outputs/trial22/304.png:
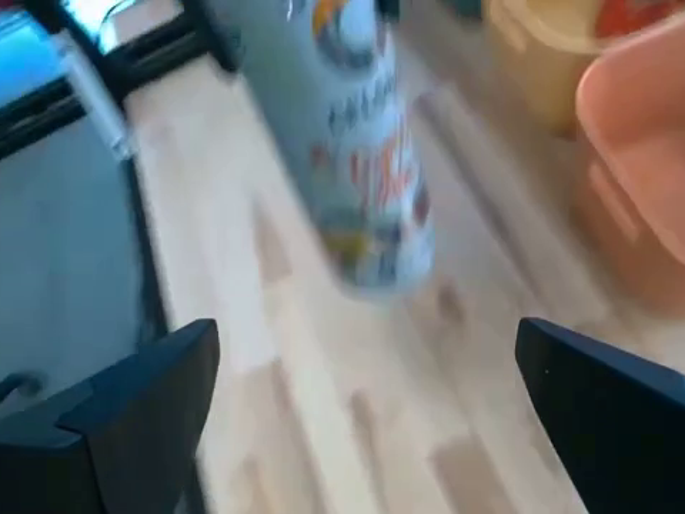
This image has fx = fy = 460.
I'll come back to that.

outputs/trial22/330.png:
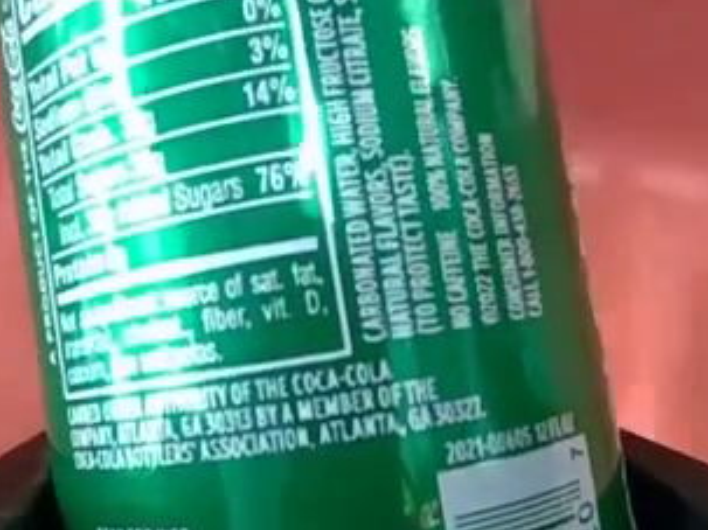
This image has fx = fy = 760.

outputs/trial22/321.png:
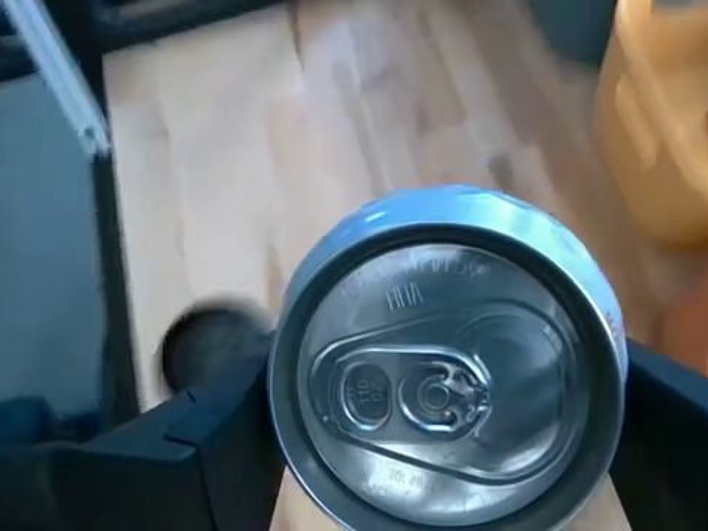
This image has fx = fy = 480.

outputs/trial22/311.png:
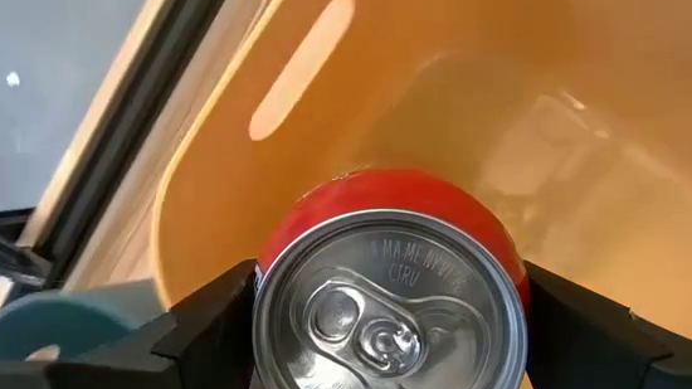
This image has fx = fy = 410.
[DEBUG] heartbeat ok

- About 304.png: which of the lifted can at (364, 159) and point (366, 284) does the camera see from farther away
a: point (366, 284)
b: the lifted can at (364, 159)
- a: point (366, 284)
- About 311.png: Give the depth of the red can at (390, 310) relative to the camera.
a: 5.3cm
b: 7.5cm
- b: 7.5cm
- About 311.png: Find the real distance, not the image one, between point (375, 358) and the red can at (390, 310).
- 1.0cm
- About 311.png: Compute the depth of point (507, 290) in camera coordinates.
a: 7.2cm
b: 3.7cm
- a: 7.2cm
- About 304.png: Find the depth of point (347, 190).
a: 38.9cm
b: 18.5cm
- b: 18.5cm
